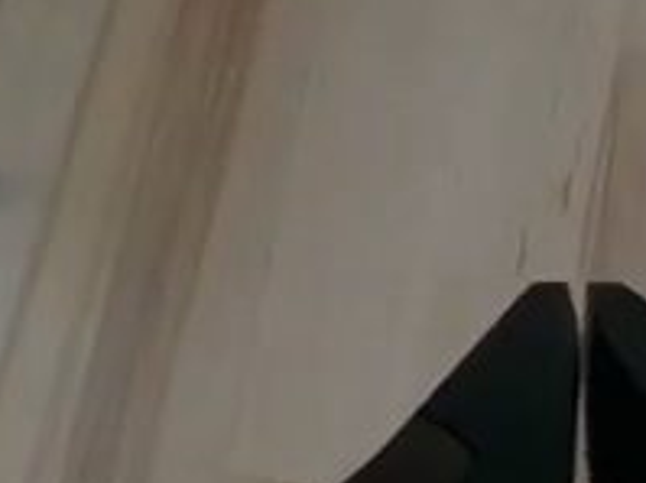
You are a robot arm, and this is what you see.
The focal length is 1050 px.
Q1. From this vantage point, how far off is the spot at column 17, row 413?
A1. The range from the camera to the spot at column 17, row 413 is 317mm.

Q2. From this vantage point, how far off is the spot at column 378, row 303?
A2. The range from the camera to the spot at column 378, row 303 is 300mm.

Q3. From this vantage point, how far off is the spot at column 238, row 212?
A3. The range from the camera to the spot at column 238, row 212 is 317mm.

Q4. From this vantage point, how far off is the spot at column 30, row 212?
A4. The range from the camera to the spot at column 30, row 212 is 333mm.

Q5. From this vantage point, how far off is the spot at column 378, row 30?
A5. The range from the camera to the spot at column 378, row 30 is 320mm.

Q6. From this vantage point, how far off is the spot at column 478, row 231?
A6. The range from the camera to the spot at column 478, row 231 is 298mm.

